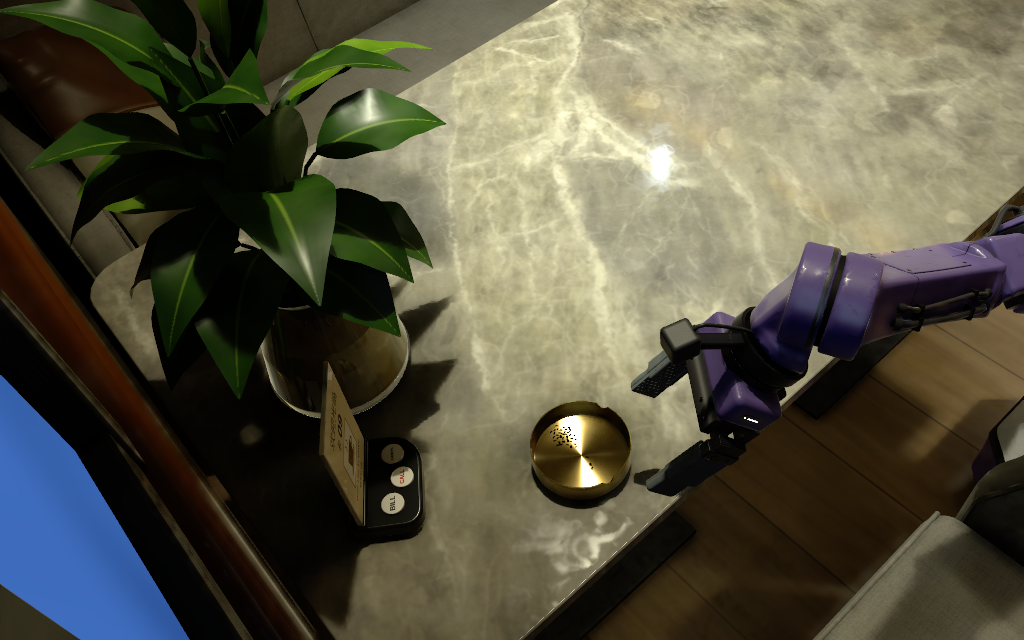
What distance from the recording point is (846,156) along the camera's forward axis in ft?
3.815

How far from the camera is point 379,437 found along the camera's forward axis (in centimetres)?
96.9

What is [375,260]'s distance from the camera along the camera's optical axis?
2.546 ft

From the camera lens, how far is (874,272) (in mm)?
629

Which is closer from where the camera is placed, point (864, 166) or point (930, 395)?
point (864, 166)

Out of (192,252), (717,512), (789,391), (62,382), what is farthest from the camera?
(717,512)

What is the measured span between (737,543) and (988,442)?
46.8 cm

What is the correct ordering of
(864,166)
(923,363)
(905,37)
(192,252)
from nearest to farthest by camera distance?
(192,252), (864,166), (905,37), (923,363)

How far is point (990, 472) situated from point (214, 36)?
3.378 feet

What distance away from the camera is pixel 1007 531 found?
1.094 metres

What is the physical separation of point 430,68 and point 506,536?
124.1 centimetres

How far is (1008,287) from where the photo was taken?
2.562 feet

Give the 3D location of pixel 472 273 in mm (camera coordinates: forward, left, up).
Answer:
(1105, 49, 58)

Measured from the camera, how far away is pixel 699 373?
2.414 feet

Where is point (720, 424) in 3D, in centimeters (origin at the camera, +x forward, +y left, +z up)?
(70.6, -16.7, -8.4)

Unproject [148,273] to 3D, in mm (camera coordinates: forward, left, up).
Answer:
(860, 355, 45)

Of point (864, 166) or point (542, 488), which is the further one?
point (864, 166)

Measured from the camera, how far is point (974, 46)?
1.274 m

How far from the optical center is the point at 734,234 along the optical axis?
3.604 feet

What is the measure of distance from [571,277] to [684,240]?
151mm

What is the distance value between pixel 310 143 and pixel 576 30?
2.023 feet

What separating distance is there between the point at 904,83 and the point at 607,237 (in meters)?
0.503

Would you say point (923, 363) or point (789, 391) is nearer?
point (789, 391)
